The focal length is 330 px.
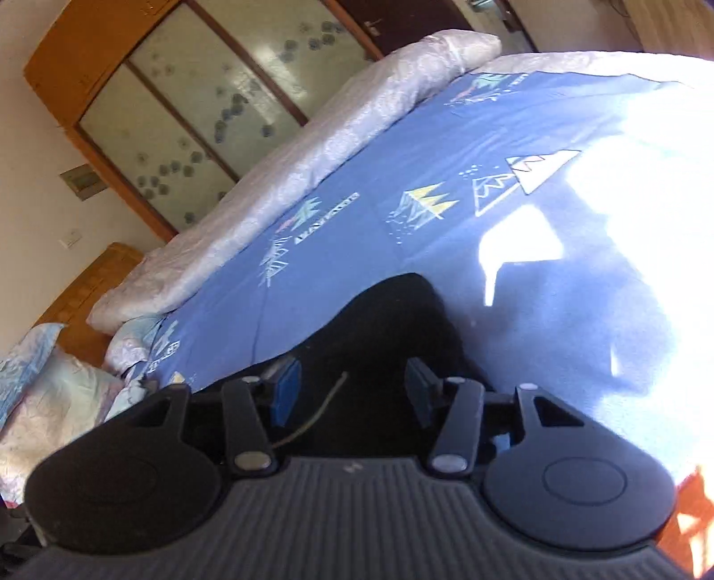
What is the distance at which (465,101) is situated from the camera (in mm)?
581

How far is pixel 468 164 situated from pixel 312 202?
1.447 ft

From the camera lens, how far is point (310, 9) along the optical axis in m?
1.500

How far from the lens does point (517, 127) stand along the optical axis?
37.5 cm

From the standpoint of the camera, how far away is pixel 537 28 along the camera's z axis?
1.169 metres

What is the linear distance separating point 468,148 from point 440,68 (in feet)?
1.633

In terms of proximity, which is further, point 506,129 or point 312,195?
point 312,195

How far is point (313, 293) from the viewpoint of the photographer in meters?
0.432

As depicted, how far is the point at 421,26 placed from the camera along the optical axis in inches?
68.22

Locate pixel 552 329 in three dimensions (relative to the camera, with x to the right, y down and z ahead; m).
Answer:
(0.122, 0.027, 0.173)

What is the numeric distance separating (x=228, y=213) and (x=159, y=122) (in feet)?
4.102

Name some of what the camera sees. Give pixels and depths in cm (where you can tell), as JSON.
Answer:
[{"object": "pants", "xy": [393, 330]}, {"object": "headboard", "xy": [94, 286], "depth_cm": 121.0}, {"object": "pale quilt", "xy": [313, 147], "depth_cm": 86.0}, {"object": "blue bedsheet", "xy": [446, 250], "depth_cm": 30.4}]

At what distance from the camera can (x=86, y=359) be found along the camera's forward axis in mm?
925

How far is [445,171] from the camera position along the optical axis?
0.428 metres

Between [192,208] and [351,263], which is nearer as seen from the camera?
[351,263]

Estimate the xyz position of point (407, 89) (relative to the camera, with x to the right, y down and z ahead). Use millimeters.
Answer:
(146, -512, 758)

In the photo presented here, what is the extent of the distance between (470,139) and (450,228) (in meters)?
0.214

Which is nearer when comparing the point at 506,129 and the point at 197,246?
the point at 506,129
